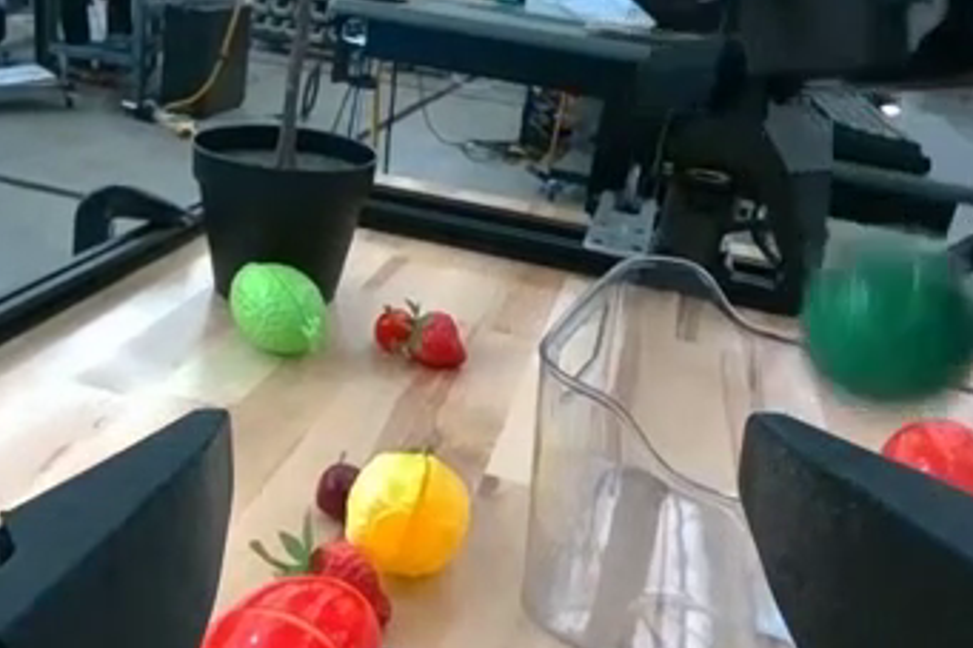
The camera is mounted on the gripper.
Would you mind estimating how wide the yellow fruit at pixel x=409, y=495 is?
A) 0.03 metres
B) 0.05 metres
B
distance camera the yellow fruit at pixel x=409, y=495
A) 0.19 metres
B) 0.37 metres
B
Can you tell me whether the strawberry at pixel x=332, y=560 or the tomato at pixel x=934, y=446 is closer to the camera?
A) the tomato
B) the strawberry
B
